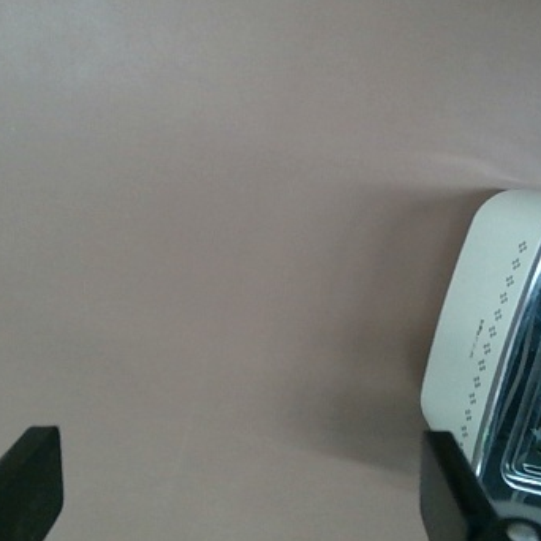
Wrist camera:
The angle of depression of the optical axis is 79°.
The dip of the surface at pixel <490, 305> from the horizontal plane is 89°.
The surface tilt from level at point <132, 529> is 0°.
